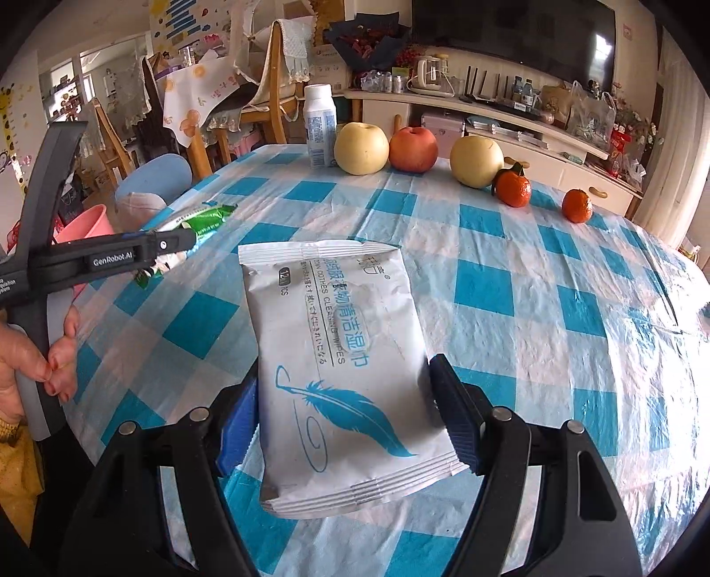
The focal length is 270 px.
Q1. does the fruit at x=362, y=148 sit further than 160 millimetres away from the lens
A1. yes

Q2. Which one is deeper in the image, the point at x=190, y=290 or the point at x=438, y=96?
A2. the point at x=438, y=96

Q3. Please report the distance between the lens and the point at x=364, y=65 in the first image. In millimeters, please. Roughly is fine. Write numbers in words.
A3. one thousand fifty-four millimetres

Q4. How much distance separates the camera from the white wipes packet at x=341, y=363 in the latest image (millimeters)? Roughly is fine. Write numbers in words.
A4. one hundred five millimetres

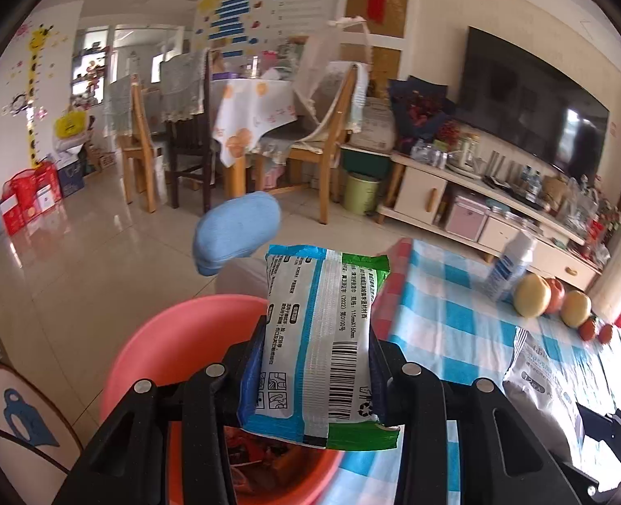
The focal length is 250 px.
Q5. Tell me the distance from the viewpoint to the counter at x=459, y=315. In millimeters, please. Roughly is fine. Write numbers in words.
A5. three hundred twenty-six millimetres

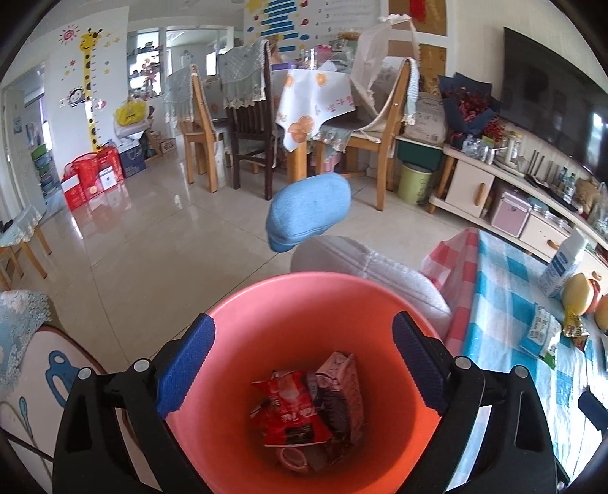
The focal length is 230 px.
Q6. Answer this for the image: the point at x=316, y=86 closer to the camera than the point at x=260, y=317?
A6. no

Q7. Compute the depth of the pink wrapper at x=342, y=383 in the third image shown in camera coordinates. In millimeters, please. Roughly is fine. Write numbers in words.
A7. two hundred forty millimetres

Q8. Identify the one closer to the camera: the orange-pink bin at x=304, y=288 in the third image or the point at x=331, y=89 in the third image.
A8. the orange-pink bin at x=304, y=288 in the third image

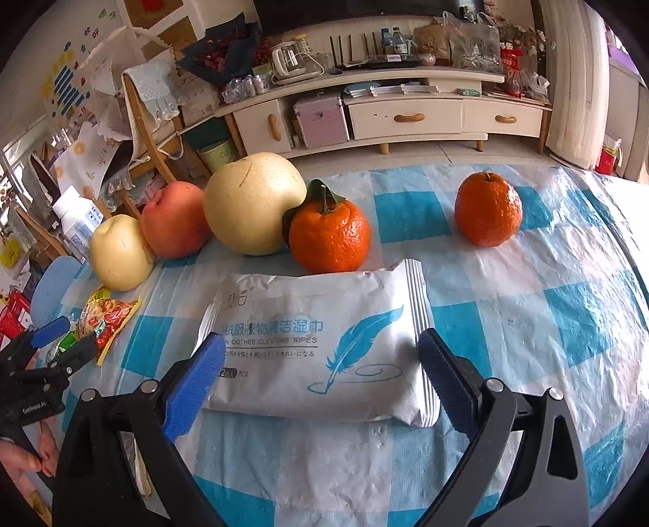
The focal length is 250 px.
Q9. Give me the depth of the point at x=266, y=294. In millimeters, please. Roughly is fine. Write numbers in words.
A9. one hundred forty-two millimetres

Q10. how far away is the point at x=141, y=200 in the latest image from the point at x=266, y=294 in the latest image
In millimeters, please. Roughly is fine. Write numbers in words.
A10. one thousand seven hundred one millimetres

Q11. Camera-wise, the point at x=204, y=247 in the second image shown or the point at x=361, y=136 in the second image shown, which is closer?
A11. the point at x=204, y=247 in the second image shown

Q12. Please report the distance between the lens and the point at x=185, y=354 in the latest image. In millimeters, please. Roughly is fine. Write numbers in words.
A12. one hundred fifty-three millimetres

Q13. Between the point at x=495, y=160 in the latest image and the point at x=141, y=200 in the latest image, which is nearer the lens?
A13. the point at x=495, y=160 in the latest image

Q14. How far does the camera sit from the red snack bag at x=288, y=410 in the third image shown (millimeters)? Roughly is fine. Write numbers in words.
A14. two hundred forty millimetres

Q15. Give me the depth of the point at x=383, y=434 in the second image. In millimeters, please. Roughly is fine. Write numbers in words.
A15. seventy-four millimetres

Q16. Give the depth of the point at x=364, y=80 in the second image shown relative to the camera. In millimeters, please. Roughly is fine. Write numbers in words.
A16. one thousand seventy-nine millimetres

